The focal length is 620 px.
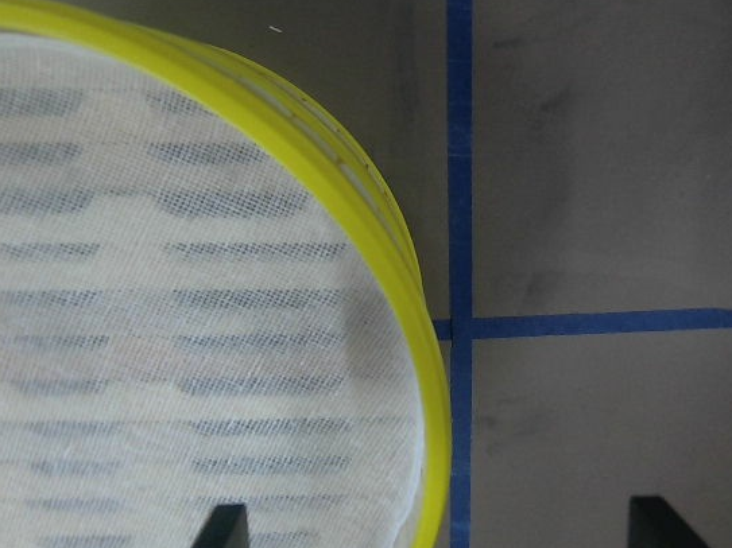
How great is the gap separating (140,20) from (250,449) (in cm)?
16.8

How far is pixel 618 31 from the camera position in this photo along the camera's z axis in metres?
0.24

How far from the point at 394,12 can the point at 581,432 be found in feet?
0.67

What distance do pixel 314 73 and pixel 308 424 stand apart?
0.14 meters

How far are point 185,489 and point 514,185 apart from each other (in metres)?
0.17

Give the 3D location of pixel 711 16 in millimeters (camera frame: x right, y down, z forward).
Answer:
(136, -102, 240)

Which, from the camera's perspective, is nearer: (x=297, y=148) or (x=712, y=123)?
(x=297, y=148)

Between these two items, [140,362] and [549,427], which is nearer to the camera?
[140,362]

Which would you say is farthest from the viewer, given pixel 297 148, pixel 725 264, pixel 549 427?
pixel 549 427

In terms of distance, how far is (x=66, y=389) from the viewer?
197 millimetres

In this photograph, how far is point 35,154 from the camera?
171 millimetres

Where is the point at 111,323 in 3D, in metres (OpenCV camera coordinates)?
(-0.077, 0.015, 0.191)

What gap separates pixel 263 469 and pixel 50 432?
6.8 centimetres

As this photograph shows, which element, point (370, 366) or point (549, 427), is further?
point (549, 427)

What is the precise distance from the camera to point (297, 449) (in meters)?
0.20

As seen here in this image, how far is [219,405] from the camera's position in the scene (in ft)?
0.65

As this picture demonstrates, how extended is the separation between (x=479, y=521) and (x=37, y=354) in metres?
0.21

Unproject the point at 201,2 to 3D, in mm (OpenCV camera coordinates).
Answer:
(-63, -105, 242)

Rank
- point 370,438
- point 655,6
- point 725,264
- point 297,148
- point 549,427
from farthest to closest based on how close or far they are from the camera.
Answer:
1. point 549,427
2. point 725,264
3. point 655,6
4. point 370,438
5. point 297,148

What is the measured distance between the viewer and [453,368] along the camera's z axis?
283 millimetres

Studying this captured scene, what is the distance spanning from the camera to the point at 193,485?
0.669 feet

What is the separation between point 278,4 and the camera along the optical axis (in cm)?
24.2

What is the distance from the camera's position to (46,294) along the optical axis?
188 millimetres
